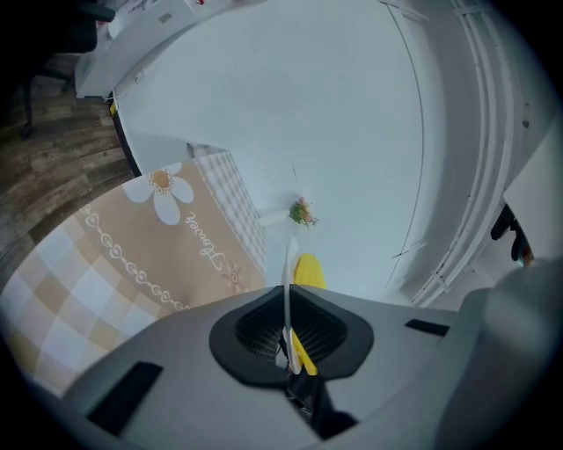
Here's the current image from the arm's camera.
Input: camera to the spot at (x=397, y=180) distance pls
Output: Roughly 82.2 cm
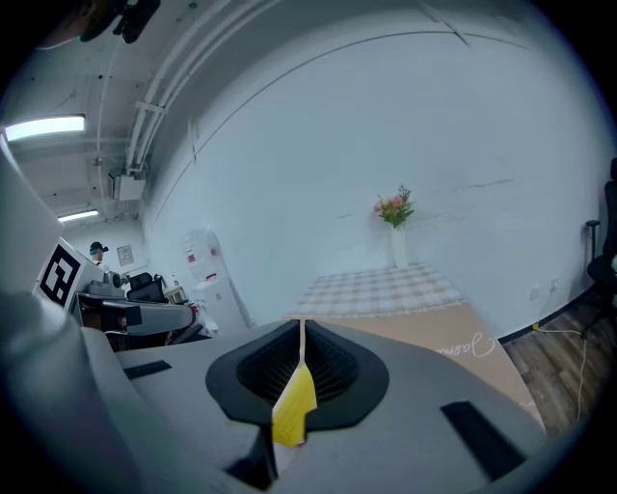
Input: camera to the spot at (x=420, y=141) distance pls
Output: Roughly 49.4 cm
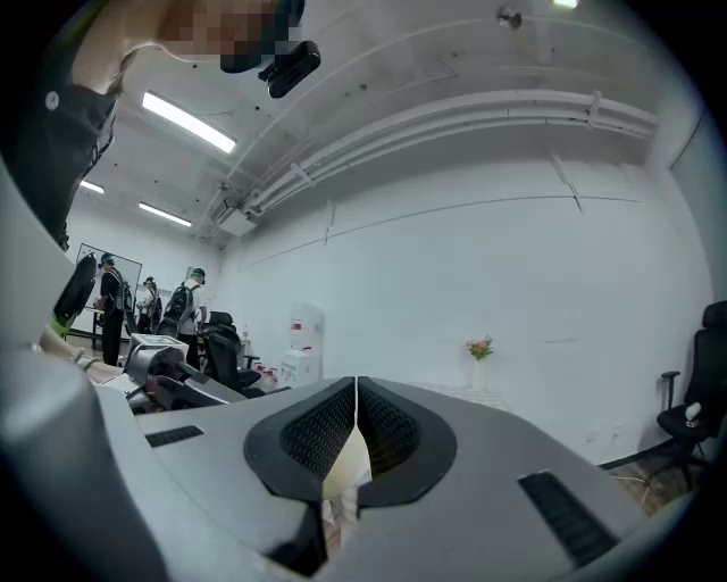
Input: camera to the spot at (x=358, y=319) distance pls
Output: Roughly 155.3 cm
